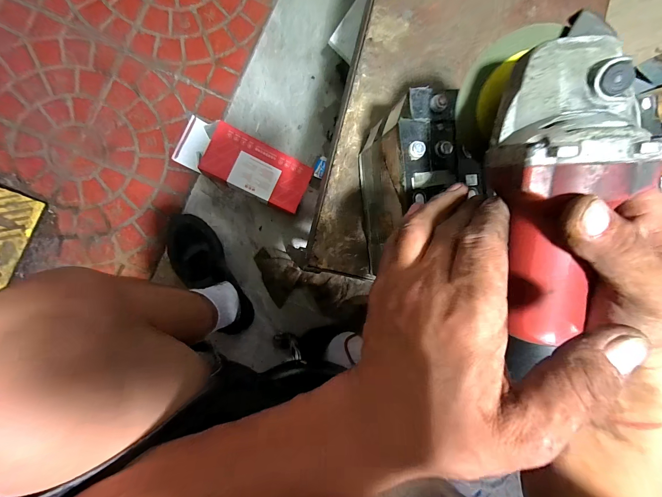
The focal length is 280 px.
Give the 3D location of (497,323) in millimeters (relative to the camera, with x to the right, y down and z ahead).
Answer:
(78, 35, 129)

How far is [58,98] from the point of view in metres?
0.61

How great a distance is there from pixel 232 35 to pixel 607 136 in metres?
0.78

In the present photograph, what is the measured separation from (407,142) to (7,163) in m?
0.84

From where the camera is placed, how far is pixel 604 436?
0.21 m

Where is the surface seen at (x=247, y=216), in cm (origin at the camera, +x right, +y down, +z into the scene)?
(-20.0, -7.8, 66.7)

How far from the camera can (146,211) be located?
2.038 feet

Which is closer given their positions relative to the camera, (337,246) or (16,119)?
(337,246)

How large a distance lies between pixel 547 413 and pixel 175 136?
0.76 meters

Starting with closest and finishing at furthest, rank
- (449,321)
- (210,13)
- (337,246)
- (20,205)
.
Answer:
(449,321) → (337,246) → (20,205) → (210,13)

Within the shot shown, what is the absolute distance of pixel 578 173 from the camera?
0.14 metres

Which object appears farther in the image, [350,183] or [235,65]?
[235,65]

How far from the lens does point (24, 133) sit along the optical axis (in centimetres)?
59.8

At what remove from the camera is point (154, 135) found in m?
0.63

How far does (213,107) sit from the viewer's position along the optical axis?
2.116ft

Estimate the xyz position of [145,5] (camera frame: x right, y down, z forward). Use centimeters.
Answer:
(-42.5, -55.5, 63.6)

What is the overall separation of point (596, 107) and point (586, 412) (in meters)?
0.15

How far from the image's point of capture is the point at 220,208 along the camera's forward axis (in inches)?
25.65

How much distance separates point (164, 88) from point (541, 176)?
30.18 inches

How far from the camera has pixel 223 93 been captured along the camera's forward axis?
64.8 cm

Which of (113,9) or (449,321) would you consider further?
(113,9)

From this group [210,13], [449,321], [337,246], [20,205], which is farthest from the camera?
[210,13]

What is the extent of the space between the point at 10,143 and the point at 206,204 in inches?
16.51
